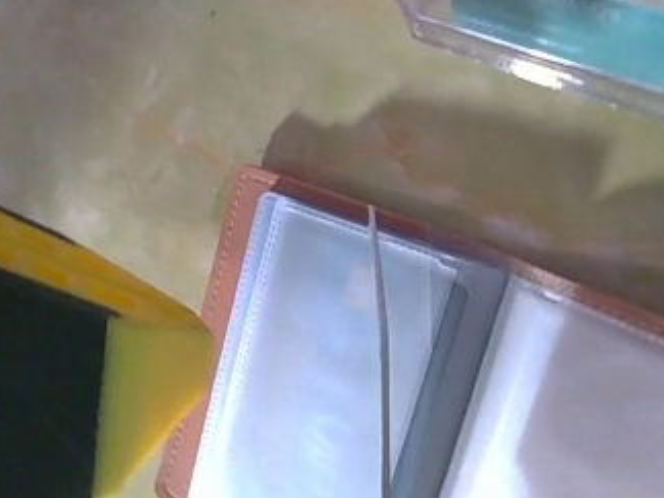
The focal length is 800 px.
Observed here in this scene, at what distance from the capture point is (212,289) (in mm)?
230

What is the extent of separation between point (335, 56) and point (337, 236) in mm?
50

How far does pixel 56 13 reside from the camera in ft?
0.885

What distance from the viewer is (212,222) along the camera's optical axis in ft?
0.777

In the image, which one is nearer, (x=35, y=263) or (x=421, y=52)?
(x=35, y=263)

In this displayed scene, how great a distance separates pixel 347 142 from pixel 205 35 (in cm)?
5.9

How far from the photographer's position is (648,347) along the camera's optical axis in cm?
15.8

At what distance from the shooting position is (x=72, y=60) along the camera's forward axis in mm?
266

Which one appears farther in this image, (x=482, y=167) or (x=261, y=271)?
(x=261, y=271)

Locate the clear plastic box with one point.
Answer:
[634,39]

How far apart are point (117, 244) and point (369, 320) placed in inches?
4.03

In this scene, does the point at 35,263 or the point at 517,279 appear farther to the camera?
the point at 517,279

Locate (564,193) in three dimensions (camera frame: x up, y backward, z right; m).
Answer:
(0.013, -0.181, 0.053)

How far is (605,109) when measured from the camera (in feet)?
0.575

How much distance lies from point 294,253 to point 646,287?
0.086 m

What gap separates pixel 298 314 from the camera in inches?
8.06

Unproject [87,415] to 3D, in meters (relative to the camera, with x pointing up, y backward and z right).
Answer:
(-0.029, -0.139, -0.042)

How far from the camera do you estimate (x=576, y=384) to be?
166mm
